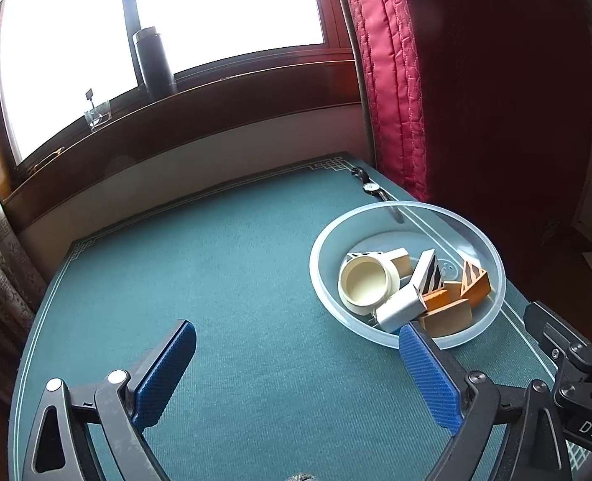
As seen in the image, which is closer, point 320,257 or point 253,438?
point 253,438

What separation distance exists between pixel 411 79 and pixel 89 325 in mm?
623

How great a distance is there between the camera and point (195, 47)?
1.578 ft

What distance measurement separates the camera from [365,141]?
0.612 meters

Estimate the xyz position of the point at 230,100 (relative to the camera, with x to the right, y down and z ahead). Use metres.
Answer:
(-0.134, -0.292, 0.467)

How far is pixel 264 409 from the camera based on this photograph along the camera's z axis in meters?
0.188

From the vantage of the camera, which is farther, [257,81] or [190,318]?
[257,81]

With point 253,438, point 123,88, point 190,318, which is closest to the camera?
point 253,438

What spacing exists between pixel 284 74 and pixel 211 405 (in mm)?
576

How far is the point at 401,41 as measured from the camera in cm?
28.5

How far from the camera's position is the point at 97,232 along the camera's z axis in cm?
50.8

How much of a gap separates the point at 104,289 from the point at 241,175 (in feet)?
1.257

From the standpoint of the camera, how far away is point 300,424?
0.174 metres

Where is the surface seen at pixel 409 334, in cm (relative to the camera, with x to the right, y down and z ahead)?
(5.0, 4.0, 9.9)

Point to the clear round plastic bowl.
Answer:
(492,250)

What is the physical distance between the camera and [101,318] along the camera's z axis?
0.293 meters

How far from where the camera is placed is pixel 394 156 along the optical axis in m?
0.455

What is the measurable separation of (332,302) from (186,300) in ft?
0.628
